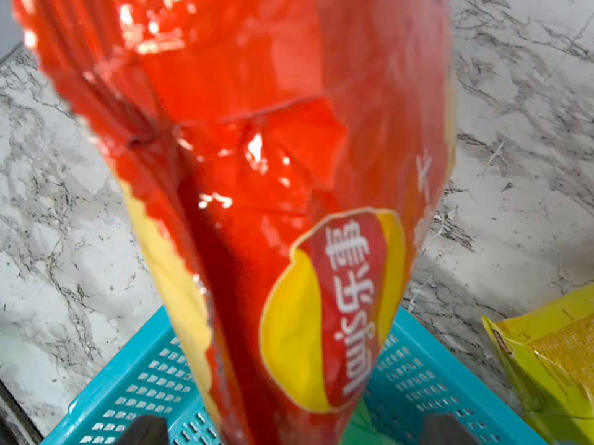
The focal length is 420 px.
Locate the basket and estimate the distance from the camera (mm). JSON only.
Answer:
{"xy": [111, 404], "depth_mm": 287}

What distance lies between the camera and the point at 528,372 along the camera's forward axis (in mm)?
325

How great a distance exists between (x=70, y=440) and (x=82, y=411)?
1.9 centimetres

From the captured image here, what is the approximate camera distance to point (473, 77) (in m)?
0.456

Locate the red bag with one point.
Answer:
(265, 95)

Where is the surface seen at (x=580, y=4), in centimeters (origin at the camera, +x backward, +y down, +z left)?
(-47.6, -23.2, -32.2)

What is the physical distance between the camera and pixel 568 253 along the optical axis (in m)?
0.398

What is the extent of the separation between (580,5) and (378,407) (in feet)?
1.537

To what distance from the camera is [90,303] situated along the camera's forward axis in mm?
403

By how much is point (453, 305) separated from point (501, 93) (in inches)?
8.72

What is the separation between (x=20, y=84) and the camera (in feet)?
1.577

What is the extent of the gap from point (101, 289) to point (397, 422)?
0.297 meters

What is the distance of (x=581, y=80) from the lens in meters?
0.449

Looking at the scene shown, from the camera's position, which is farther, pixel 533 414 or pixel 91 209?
pixel 91 209

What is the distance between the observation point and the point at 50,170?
1.466 ft

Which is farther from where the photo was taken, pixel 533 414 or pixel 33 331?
pixel 33 331

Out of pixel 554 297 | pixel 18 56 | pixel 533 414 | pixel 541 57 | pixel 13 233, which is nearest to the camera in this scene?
pixel 533 414

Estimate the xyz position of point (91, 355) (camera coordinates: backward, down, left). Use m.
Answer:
(-0.389, 0.116, 0.194)

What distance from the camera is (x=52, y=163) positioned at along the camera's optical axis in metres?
0.450
